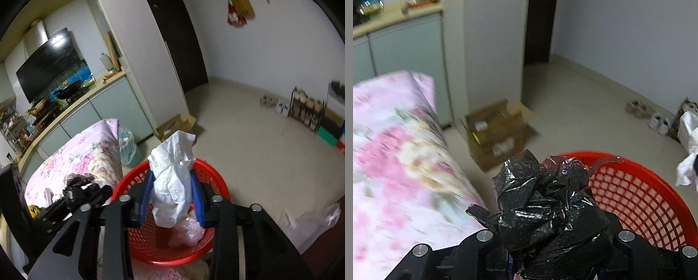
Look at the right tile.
| the cardboard box at x=498, y=132 or pixel x=561, y=179 farther away | the cardboard box at x=498, y=132 |
| the crumpled black plastic bag at x=553, y=226 depth (from camera) | 0.063 m |
| closer to viewer pixel x=664, y=89 vs pixel x=494, y=97 | pixel x=494, y=97 |
